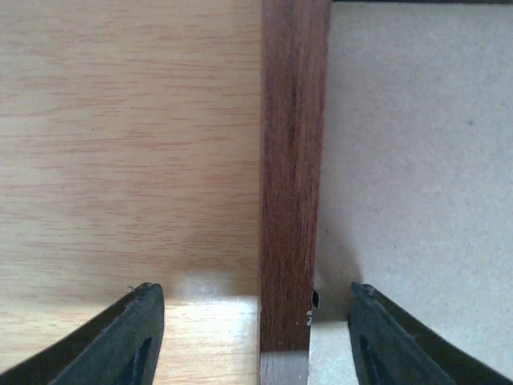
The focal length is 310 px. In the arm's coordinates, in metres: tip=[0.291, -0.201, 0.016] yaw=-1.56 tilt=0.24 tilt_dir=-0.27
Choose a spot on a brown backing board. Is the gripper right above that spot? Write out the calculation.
Brown backing board: at (416, 160)
Going straight down, the gripper lands at: (256, 301)
Error right in the picture ≈ 0.044 m
Error up in the picture ≈ 0.044 m
Picture right, in the arm's axes = (cos(yaw), sin(yaw)) = (cos(-1.56), sin(-1.56)) = (0.011, -1.000)
Picture up, in the arm's axes = (-sin(yaw), cos(yaw)) = (1.000, 0.011)
Move = error right × picture right + error up × picture up = 0.044 × (0.011, -1.000) + 0.044 × (1.000, 0.011) = (0.044, -0.044) m
New position = tip + move = (0.291, -0.201) + (0.044, -0.044) = (0.335, -0.245) m
Length of the move = √(0.044² + (-0.044)²) = 0.062 m
Lined up (within 0.02 m)? 0.062 ≥ 0.02, so no
